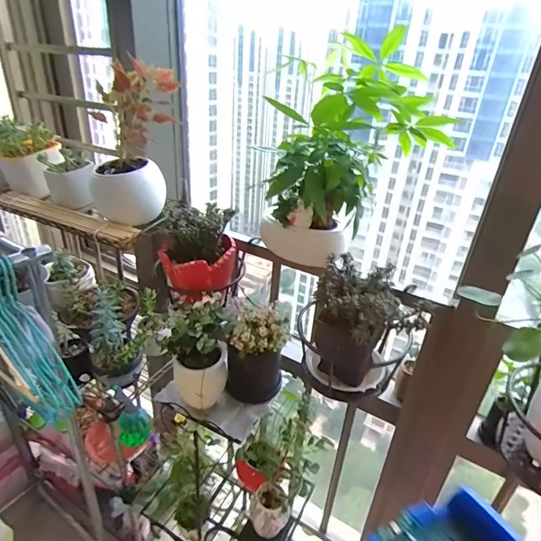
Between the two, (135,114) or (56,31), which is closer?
(135,114)

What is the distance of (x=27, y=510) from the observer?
1.403 metres

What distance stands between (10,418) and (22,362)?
2.754 ft

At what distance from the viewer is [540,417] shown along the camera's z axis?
23.04 inches

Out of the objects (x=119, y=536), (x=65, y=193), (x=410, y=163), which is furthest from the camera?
(x=119, y=536)

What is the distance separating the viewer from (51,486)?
1471 millimetres

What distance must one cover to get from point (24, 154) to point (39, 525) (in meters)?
1.341

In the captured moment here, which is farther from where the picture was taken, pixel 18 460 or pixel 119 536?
pixel 18 460

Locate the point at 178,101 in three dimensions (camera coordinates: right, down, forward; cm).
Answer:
(-25.7, -47.1, 105.2)

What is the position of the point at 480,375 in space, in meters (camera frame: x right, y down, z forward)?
(0.415, 0.207, 0.747)

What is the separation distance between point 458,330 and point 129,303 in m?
0.984

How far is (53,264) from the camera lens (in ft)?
4.341

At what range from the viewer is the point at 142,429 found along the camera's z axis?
3.304 ft

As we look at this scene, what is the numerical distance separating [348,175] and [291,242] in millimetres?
252

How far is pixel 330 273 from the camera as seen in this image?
692 millimetres

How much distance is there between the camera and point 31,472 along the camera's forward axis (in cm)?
144.8

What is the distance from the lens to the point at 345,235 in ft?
2.694

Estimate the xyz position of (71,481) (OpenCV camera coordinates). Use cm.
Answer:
(-75.4, 80.1, 143.4)

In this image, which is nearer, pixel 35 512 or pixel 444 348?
pixel 444 348

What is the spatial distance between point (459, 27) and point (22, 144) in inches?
48.84

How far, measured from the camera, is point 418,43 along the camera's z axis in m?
1.135

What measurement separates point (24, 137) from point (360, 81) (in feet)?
2.870

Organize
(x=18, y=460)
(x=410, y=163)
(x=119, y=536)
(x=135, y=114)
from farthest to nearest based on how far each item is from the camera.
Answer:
(x=18, y=460)
(x=119, y=536)
(x=135, y=114)
(x=410, y=163)
